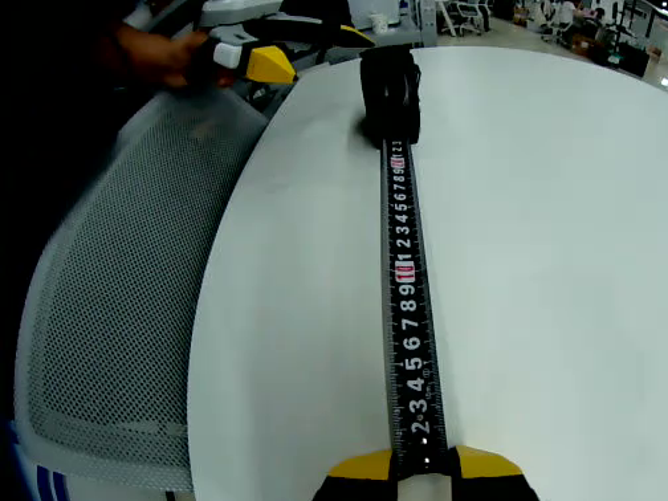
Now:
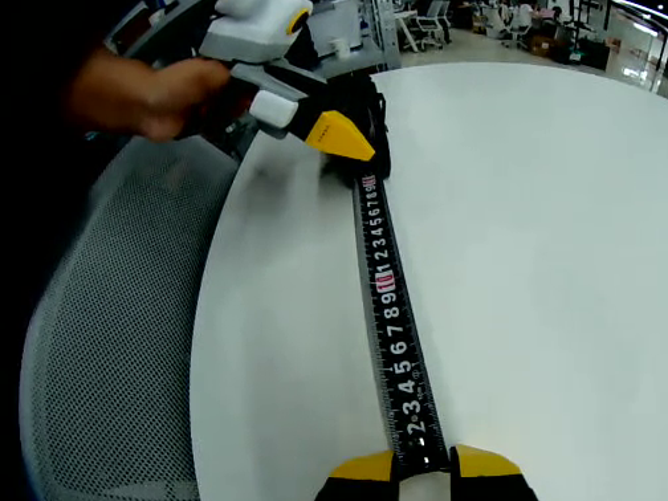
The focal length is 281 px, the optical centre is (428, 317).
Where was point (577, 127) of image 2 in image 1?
[608, 125]
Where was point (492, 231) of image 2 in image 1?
[514, 207]
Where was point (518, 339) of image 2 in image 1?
[529, 313]
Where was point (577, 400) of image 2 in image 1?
[580, 383]
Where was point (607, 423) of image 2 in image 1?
[608, 411]
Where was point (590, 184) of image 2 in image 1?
[615, 179]
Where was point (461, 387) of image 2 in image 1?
[468, 352]
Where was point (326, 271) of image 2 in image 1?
[346, 226]
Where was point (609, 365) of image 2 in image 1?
[615, 353]
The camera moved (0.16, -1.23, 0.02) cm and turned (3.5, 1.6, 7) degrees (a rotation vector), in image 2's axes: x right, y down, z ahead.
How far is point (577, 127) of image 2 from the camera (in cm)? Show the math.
In image 1: (608, 125)
Lens distortion: too large to triangulate
Estimated depth ≈ 25.5 cm
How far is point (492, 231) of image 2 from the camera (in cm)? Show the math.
In image 1: (514, 207)
Lens distortion: too large to triangulate
Estimated depth ≈ 18.7 cm
